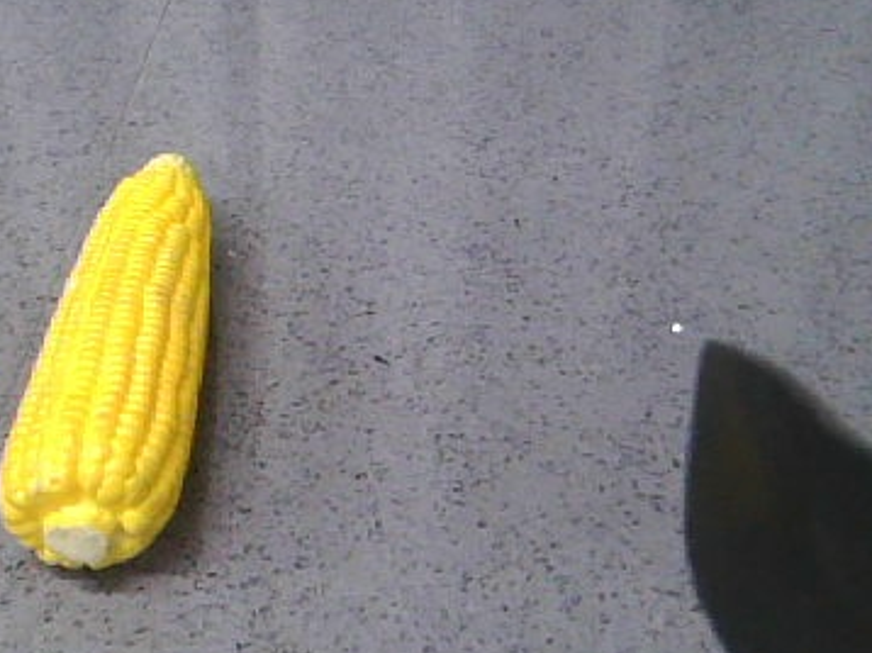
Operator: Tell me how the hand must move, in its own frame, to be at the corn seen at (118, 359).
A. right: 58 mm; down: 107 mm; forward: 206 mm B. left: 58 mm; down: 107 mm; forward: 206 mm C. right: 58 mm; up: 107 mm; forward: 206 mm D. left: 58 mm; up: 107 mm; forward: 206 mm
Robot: B
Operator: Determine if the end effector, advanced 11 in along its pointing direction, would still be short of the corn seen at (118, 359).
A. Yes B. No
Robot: B
